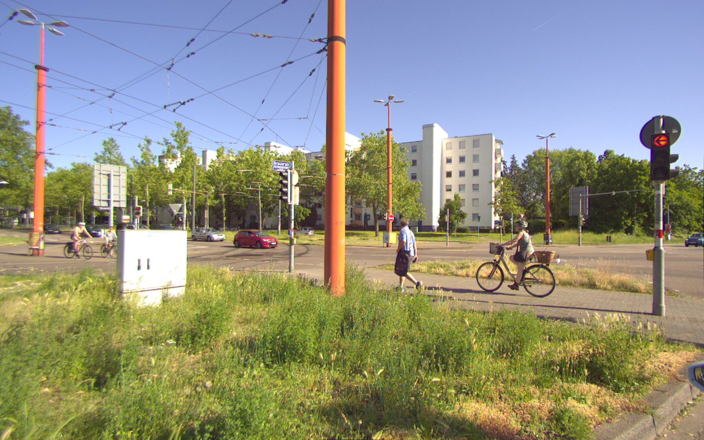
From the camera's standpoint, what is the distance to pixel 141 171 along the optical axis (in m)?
51.4

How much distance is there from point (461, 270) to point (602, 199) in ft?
189

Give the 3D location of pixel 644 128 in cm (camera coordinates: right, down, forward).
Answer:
(549, -171, 686)

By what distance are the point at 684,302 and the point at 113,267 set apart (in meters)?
11.3

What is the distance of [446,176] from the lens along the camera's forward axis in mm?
73339

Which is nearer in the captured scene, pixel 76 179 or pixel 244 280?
pixel 244 280

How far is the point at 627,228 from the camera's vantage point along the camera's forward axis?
59.6m

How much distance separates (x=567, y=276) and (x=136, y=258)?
35.4 ft

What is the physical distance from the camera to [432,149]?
7055 centimetres

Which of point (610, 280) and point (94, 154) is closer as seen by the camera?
point (610, 280)

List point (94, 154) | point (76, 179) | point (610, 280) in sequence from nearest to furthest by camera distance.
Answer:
point (610, 280) < point (94, 154) < point (76, 179)

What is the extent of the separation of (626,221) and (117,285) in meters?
72.5

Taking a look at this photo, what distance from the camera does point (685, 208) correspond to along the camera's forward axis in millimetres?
60230

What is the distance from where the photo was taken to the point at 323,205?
7.66m

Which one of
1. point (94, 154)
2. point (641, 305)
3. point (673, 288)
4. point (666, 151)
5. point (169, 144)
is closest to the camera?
point (666, 151)

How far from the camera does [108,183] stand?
1161 inches

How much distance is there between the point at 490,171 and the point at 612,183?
19647mm

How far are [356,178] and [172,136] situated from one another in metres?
24.9

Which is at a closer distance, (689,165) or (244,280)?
(244,280)

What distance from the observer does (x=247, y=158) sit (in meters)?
54.0

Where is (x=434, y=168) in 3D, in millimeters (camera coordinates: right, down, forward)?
(15553, -10217, 70612)

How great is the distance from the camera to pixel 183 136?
45.4 m

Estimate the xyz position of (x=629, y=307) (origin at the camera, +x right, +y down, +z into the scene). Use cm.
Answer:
(525, 155, 691)
